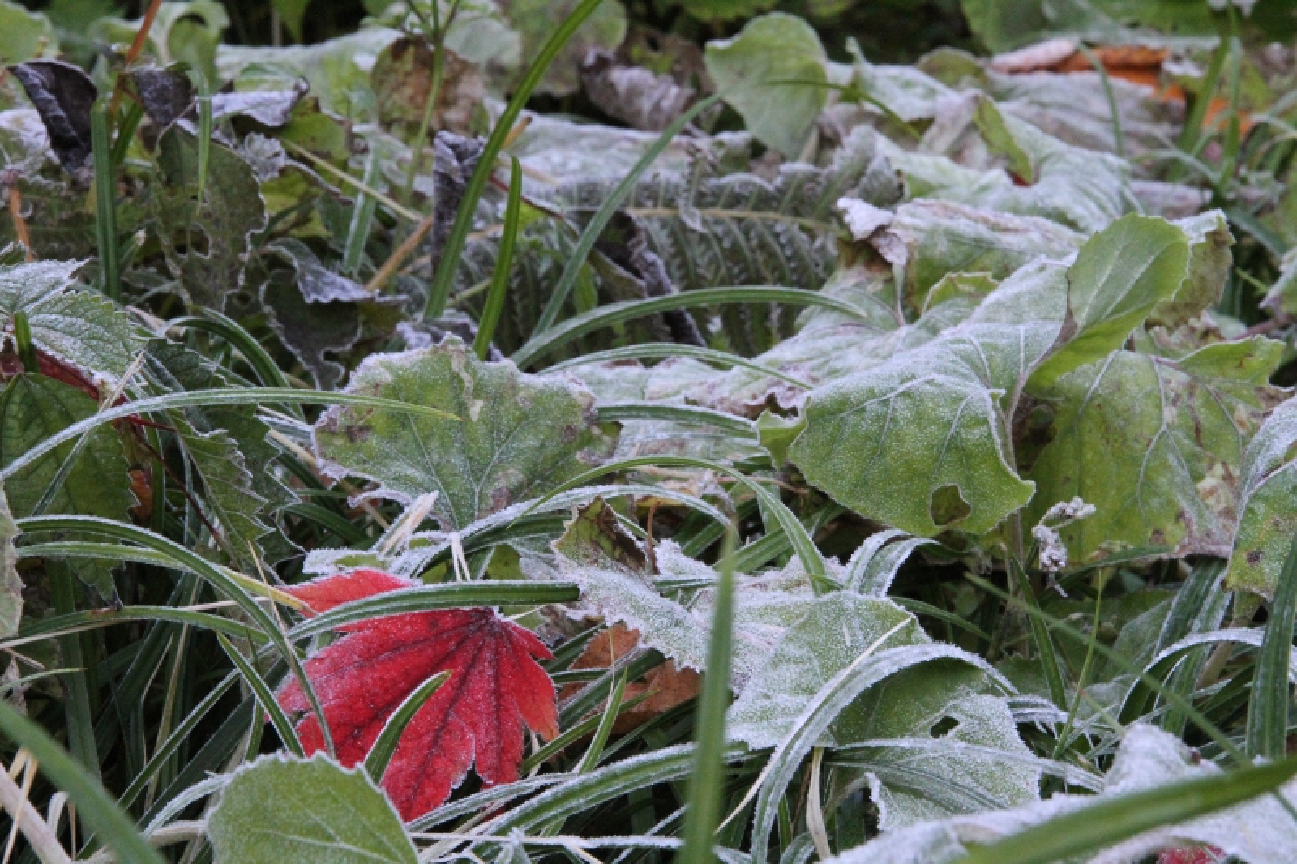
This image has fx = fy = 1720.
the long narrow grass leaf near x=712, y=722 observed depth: 0.41 m.
